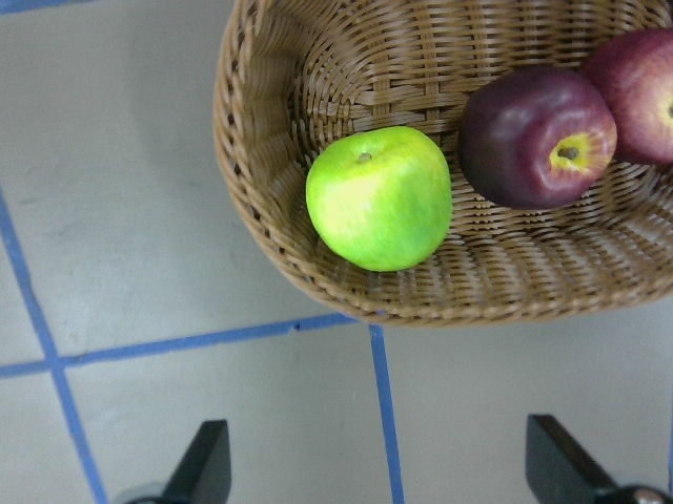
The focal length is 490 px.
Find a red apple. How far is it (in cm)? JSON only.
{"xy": [538, 131], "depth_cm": 24.5}
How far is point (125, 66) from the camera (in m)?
0.304
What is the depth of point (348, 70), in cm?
30.7
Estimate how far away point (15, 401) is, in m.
0.360
